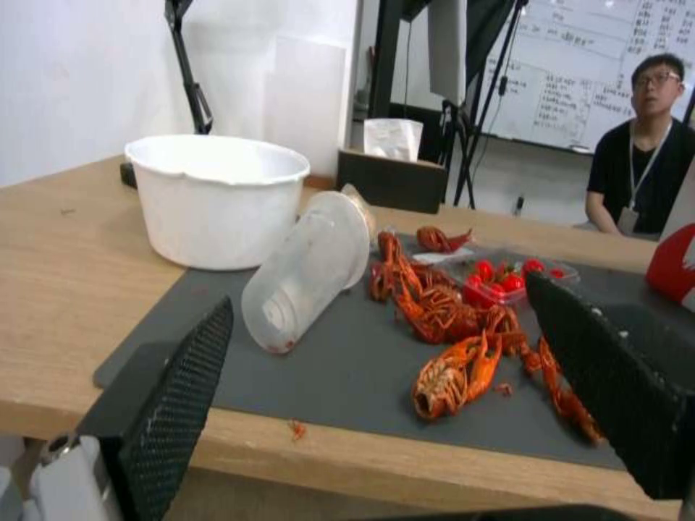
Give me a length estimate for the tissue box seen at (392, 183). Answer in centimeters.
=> 23.4 cm
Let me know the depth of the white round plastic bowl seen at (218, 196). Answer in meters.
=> 0.376 m
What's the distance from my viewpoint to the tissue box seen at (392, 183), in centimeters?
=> 74.3 cm
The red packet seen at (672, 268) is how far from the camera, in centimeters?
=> 54.6 cm
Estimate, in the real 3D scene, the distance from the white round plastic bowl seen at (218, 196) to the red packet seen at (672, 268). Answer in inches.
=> 26.6 in
